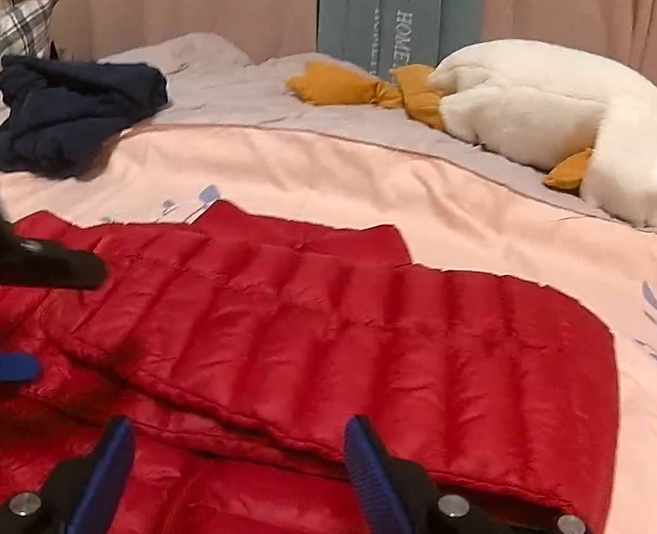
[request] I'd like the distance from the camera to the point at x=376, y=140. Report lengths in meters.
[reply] 0.524 meters
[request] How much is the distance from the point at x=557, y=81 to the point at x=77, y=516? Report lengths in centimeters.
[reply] 69.0 centimeters
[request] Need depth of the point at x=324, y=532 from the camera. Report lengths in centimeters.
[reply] 15.7 centimeters
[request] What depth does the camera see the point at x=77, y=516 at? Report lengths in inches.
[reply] 2.5 inches
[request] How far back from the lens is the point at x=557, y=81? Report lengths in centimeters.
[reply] 52.6 centimeters
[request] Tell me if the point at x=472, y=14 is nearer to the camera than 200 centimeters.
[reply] yes
